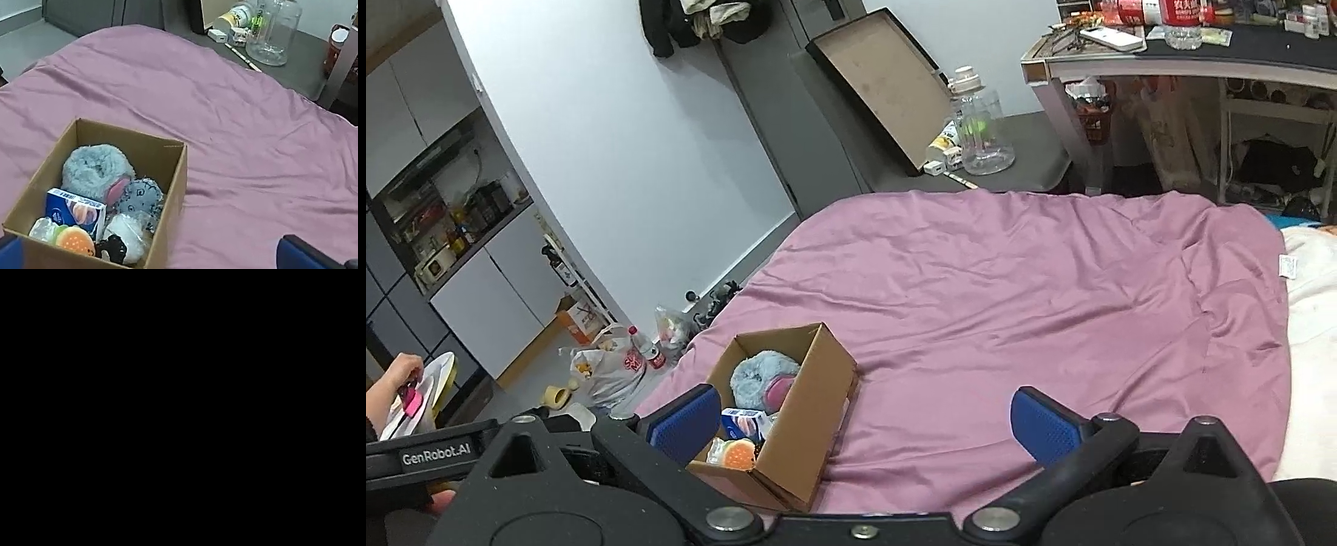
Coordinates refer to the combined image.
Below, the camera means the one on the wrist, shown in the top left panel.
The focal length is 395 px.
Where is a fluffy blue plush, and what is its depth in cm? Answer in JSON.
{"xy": [95, 167], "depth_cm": 47.3}
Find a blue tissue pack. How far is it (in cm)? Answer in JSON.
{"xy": [73, 209], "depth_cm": 43.8}
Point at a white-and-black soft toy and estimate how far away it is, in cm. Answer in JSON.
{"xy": [126, 242], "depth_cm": 41.2}
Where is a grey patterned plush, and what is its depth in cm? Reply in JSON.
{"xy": [142, 196], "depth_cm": 47.4}
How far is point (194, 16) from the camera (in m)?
1.00
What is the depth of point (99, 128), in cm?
50.1
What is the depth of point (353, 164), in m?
0.64
